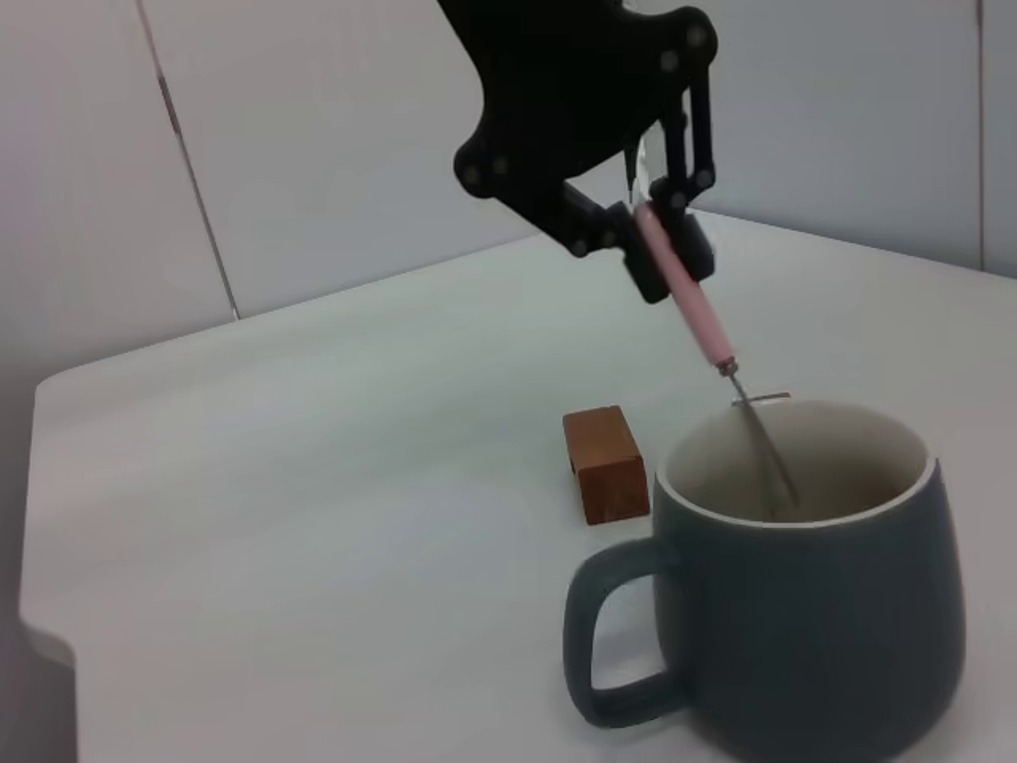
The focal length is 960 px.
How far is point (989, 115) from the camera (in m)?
0.610
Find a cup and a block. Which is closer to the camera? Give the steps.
Cup: pixel (825, 635), depth ~ 26.7 cm
Block: pixel (604, 466), depth ~ 41.8 cm
Comparison: 26.7 < 41.8
Closer to the camera: cup
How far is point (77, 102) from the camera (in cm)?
72.7
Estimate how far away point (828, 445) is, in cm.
31.2
